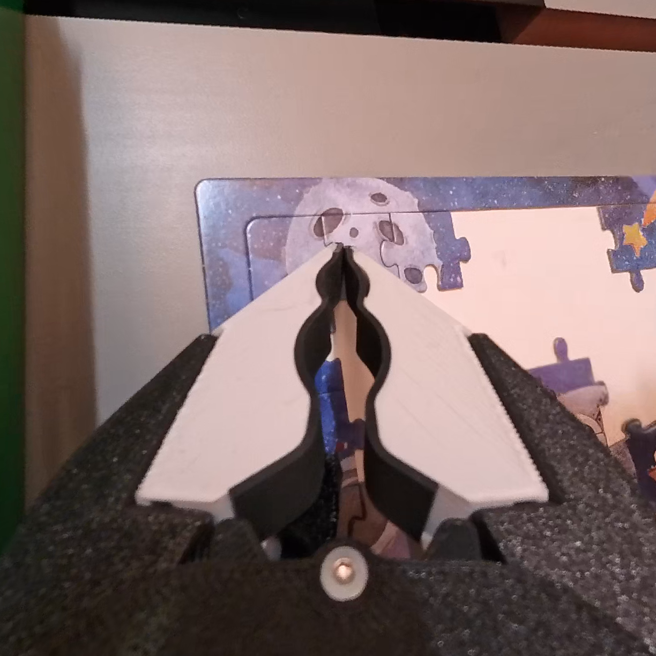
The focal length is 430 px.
Input: The point at x=348, y=290 to the point at x=62, y=350, how far? Report lengths in centimeters. A rough figure will do. Answer in JSON.
Output: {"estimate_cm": 8}
Input: Using depth, how far is the point at x=205, y=289 from the point at x=89, y=264? Report lengths in centimeters. A rough figure will do. Answer in JSON.
Output: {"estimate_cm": 3}
Input: Camera-to-point at x=348, y=290 range? Report lengths in centimeters. A rough figure will do. Answer in JSON.
Output: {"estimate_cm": 13}
